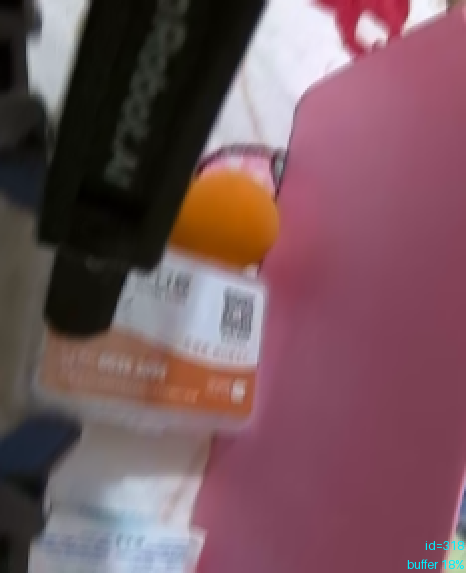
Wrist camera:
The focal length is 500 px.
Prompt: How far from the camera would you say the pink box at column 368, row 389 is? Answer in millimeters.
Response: ~149 mm.

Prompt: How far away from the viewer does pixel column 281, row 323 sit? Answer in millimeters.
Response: ~197 mm.

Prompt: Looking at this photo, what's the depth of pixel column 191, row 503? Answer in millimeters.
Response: ~186 mm.

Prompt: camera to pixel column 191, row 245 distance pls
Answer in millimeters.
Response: ~183 mm.

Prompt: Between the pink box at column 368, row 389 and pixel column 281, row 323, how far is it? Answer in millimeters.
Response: ~56 mm.

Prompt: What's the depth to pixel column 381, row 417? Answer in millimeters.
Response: ~140 mm.

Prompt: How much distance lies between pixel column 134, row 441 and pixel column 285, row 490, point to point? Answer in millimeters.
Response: ~57 mm.

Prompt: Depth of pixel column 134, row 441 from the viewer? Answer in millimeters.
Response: ~173 mm.

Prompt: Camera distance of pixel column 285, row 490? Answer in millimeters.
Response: ~156 mm.

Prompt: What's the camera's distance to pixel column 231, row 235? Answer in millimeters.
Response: ~185 mm.

